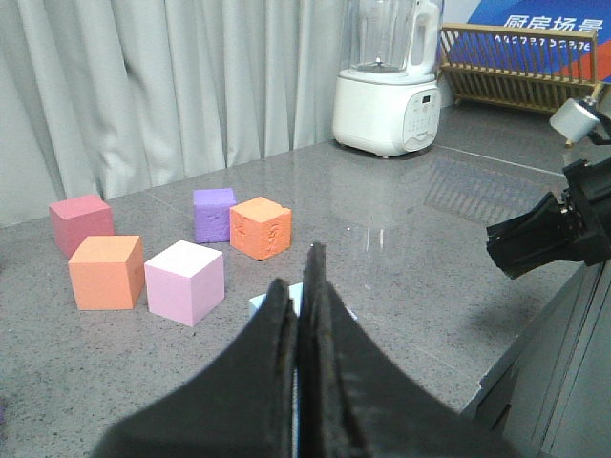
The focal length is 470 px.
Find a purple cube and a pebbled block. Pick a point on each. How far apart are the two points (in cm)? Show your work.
Purple cube: at (211, 202), depth: about 64.8 cm
Pebbled block: at (262, 223), depth: about 60.3 cm
Gap in the image plane: about 7.9 cm
Depth gap = 64.8 - 60.3 = 4.5 cm
Total distance = sqrt(gap in the image plane^2 + depth gap^2) = sqrt(7.9^2 + 4.5^2) = 9.1 cm
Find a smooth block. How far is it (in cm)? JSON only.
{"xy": [185, 276], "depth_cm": 47.6}
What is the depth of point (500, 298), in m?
0.57
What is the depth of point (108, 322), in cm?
50.2
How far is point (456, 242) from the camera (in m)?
0.69
